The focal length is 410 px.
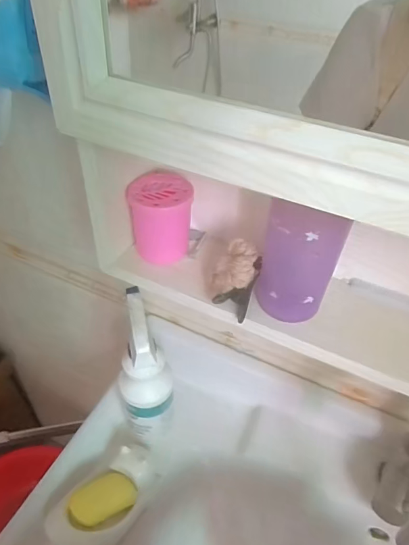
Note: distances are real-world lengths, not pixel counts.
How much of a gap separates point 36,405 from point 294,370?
2.822 feet

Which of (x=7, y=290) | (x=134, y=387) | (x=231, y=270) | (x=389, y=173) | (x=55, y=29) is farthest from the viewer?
(x=7, y=290)

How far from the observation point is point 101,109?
29.6cm

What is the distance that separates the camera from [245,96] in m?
2.11

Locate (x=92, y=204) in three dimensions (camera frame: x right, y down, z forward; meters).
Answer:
(-0.107, -0.064, 0.393)

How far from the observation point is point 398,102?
579 mm

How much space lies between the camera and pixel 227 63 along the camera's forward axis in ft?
6.75

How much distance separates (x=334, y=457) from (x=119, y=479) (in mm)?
282

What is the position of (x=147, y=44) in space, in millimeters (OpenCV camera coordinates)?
(-250, -1003, 1826)

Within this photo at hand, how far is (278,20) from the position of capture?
185.7cm

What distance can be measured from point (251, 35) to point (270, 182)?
6.510 ft

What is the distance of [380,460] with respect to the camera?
0.53 metres

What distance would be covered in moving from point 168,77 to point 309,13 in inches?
26.45

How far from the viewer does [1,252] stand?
71.6 cm

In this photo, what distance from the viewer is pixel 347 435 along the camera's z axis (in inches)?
21.67

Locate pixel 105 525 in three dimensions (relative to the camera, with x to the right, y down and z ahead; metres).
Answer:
(-0.110, 0.281, 0.455)

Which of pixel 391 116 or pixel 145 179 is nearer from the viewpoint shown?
pixel 145 179

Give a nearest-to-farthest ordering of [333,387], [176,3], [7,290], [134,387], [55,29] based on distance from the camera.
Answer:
[55,29] → [134,387] → [333,387] → [7,290] → [176,3]

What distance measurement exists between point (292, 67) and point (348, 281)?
1796 millimetres

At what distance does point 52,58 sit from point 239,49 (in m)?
1.97

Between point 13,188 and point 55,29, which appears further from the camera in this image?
point 13,188

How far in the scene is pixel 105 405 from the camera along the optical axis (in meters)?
0.58

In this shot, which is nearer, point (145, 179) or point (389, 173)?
point (389, 173)
